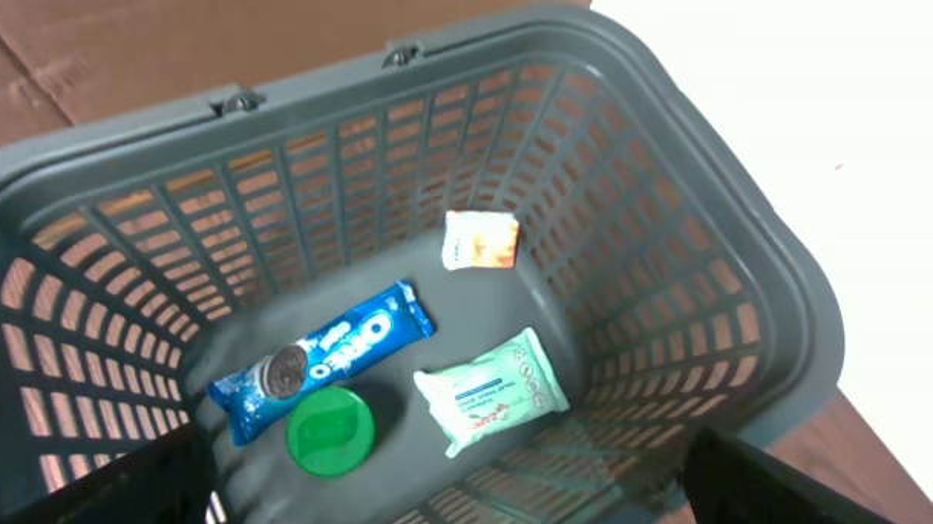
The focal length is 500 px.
If you swept your gaze across the photo from one side edge to the other, which edge, left or right, should you start from to reach the blue Oreo pack as early as possible?
[A] right
[B] left
[B]
Suppose the blue Oreo pack is moved to where the pale green wipes packet @ <492, 393> now sits. Which way does it go in the image, left or right?
[A] right
[B] left
[A]
Should a hand pushing the pale green wipes packet @ <492, 393> toward the gripper rest on its right side, camera's view?
[A] yes
[B] no
[A]
